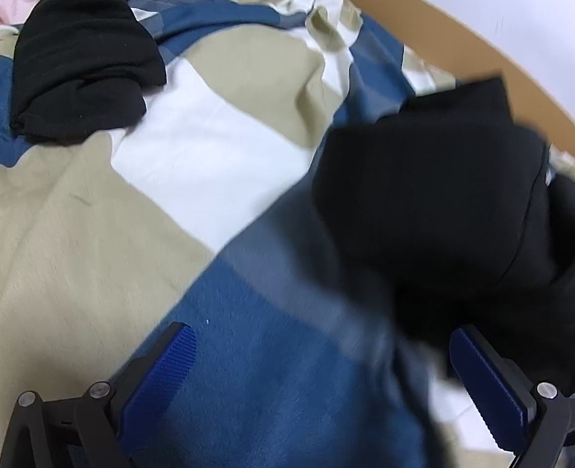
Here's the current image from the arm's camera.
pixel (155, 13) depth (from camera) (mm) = 270
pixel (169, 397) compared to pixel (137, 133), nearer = pixel (169, 397)
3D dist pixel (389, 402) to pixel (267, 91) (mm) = 286
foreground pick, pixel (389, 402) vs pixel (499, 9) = pixel (389, 402)
